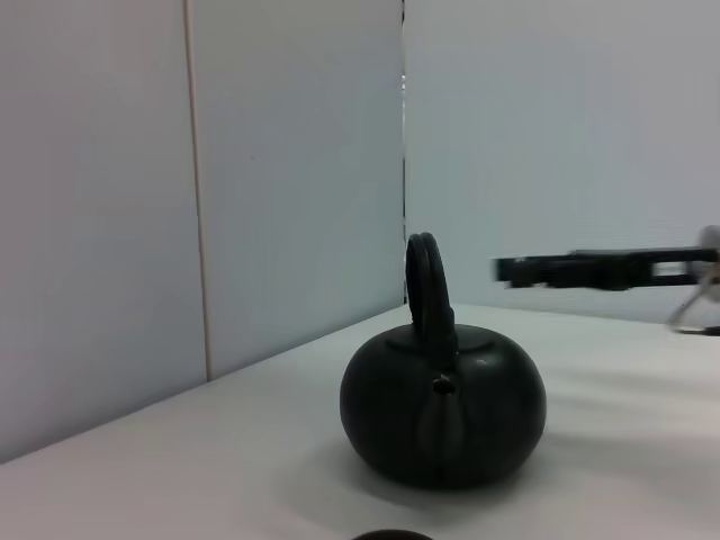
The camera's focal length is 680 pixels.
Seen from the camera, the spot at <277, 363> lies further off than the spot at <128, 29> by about 6.1 inches.
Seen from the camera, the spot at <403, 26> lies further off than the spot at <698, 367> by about 10.7 inches.
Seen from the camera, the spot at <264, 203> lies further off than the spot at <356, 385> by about 10.3 inches.
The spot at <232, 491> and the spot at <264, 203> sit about 13.4 inches from each other.
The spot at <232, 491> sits 17.2 inches from the camera.
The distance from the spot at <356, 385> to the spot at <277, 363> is 10.8 inches.
